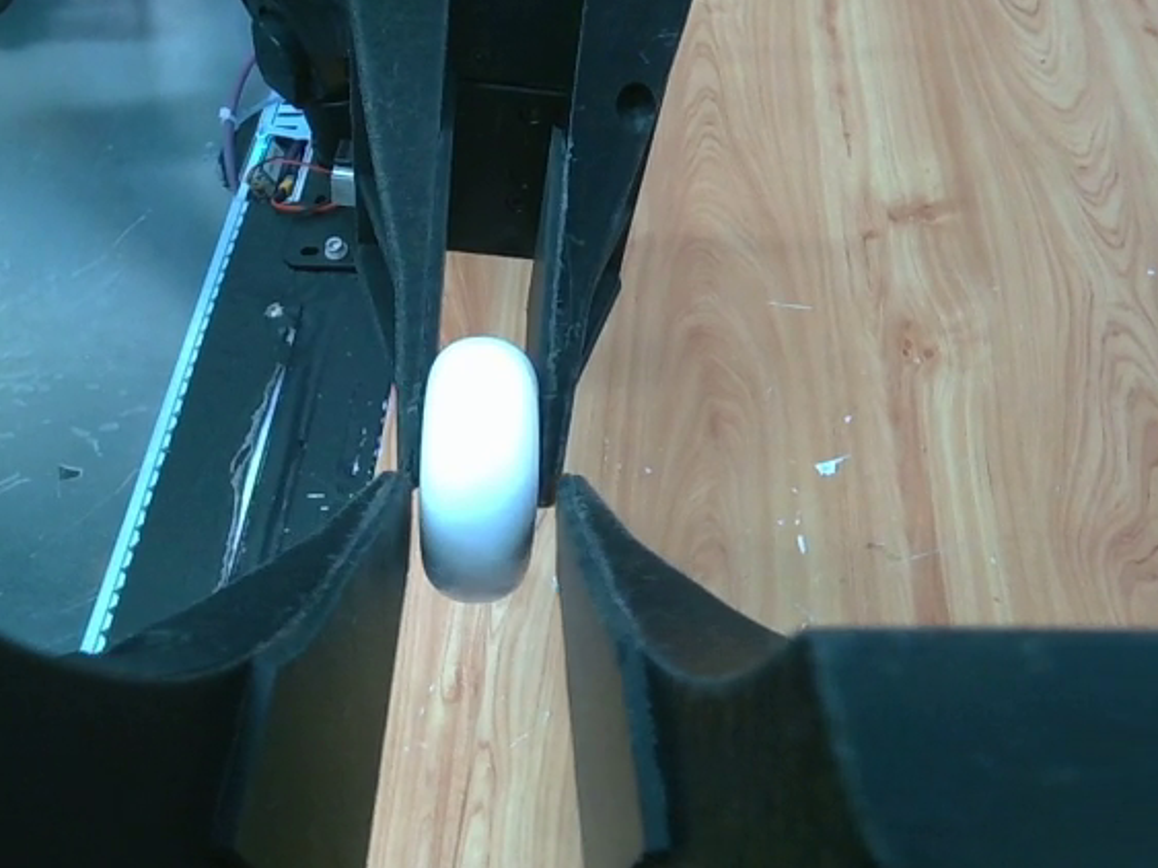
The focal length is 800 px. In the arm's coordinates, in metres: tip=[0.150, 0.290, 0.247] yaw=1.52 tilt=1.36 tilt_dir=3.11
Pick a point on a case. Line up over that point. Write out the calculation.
Case: pixel (484, 441)
Spot straight below the gripper: (481, 495)
Gap right in the image ≈ 0.003 m
Gap up in the image ≈ 0.002 m
Image right, in the arm's axes = (cos(yaw), sin(yaw)) = (cos(1.52), sin(1.52)) = (0.051, 0.999)
Image up, in the arm's axes = (-sin(yaw), cos(yaw)) = (-0.999, 0.051)
Move = gap right × image right + gap up × image up = 0.003 × (0.051, 0.999) + 0.002 × (-0.999, 0.051) = (-0.002, 0.003) m
Target = tip + move = (0.150, 0.290) + (-0.002, 0.003) = (0.148, 0.293) m
Length of the move = √((-0.002)² + 0.003²) = 0.004 m
Lined up already (within 0.02 m)? 0.004 < 0.02, so yes
